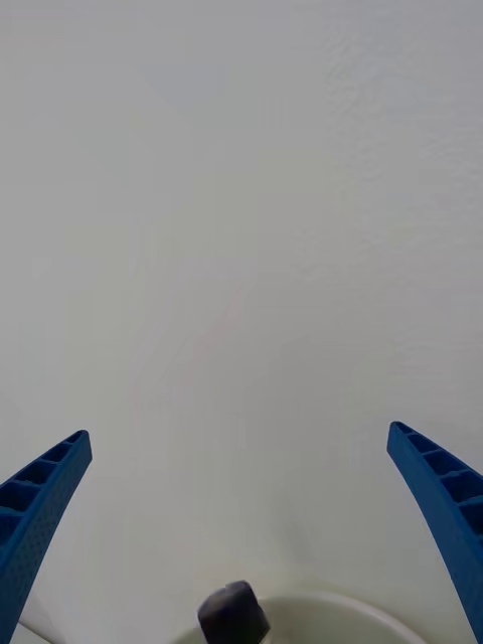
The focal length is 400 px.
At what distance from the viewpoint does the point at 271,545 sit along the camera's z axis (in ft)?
0.810

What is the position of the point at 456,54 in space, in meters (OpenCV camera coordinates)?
(0.087, -0.107, 0.156)

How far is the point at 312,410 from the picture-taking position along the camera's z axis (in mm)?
218

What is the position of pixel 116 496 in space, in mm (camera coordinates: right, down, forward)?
(-105, 147, 331)

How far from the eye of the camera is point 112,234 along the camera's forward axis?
283 millimetres

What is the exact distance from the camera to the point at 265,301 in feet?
0.733

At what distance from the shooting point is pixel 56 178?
30.4 centimetres

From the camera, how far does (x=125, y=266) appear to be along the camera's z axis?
28.1cm

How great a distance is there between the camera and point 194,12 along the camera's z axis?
0.212m

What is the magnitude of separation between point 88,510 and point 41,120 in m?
0.335

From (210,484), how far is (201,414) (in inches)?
1.97

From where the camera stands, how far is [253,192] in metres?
0.216

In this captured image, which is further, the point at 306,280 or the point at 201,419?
the point at 201,419

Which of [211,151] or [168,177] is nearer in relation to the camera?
[211,151]

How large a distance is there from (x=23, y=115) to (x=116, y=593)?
42.8 centimetres

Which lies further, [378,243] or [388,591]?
[388,591]

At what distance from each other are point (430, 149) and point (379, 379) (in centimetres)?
10.7
